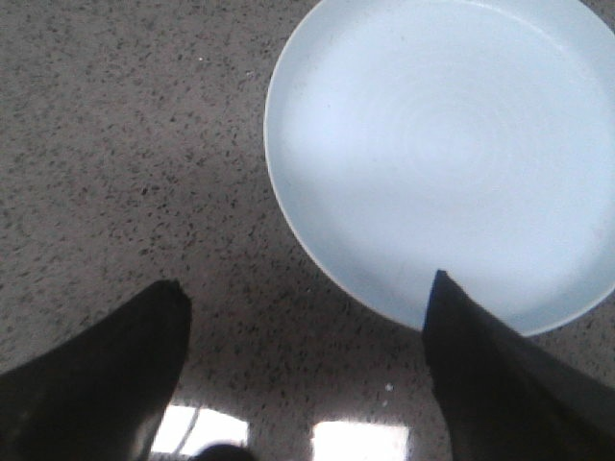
> What distance separates point 54,336 from the camera? [centimetres] Digits only.
20.8
> Can you estimate how far point 592,132 is from the plate seen at 452,143? [centimetres] Digits only.
7.4
> Is the plate seen at 452,143 or is point 351,424 the farther one from the camera?
plate seen at 452,143
> Not the pixel distance, the real one: how far is point 582,92 from point 54,336? [centimetres] Digits only.
28.3
> Compute the depth of point 582,92 in camera coordinates. [centimetres] Digits only.
24.8
> What distance separates point 481,301 from the camera? [centimetres] Digits only.
21.9
